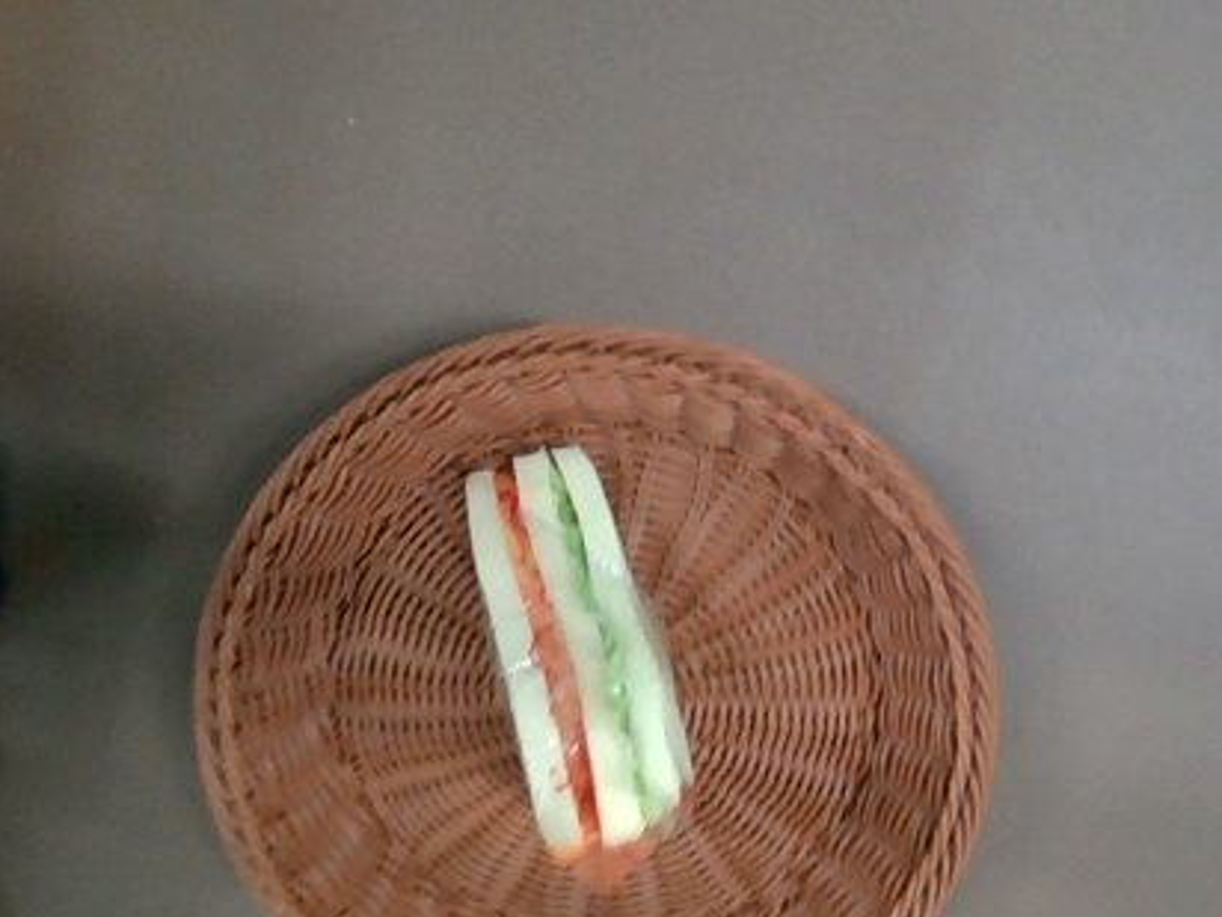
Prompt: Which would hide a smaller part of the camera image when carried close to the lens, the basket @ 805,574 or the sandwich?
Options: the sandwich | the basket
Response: the sandwich

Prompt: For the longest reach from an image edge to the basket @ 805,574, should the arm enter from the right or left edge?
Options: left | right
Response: left

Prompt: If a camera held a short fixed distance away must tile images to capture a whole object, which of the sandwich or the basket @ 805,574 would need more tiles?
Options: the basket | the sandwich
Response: the basket

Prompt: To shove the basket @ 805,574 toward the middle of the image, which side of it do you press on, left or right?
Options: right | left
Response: right

